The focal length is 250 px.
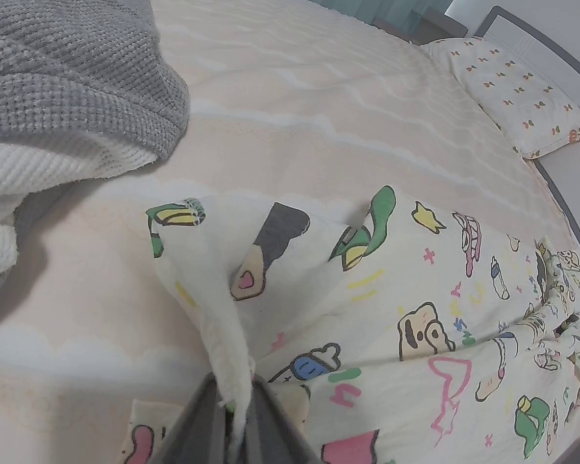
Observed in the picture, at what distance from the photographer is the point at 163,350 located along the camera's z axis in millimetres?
73

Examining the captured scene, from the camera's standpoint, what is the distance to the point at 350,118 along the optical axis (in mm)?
214

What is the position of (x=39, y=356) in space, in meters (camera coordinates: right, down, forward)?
(-0.079, 0.041, 0.051)

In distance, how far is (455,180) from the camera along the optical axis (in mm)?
245

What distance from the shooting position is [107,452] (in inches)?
1.87

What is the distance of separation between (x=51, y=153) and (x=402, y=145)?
0.256 meters

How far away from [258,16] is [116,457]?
521 mm

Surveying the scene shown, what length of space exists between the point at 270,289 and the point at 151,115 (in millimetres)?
92

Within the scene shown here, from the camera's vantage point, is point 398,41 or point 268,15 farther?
point 398,41

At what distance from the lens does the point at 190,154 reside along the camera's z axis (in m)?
0.122

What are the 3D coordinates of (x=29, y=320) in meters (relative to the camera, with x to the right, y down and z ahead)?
(-0.087, 0.030, 0.054)

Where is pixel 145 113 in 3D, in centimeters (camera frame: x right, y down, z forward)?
(-6.0, -5.3, 9.3)

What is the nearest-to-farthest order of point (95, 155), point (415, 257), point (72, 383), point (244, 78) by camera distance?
point (72, 383) < point (95, 155) < point (415, 257) < point (244, 78)

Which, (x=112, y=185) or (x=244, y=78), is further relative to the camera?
(x=244, y=78)

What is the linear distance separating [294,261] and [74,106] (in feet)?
0.321

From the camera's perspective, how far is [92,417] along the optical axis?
2.01 inches

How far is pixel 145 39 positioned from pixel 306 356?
15.6 centimetres

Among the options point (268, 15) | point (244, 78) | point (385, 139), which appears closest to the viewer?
point (244, 78)

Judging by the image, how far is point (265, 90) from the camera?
187mm

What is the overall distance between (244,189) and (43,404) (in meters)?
0.122

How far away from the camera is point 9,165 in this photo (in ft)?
0.151

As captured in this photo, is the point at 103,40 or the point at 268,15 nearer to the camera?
the point at 103,40

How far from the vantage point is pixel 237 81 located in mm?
182
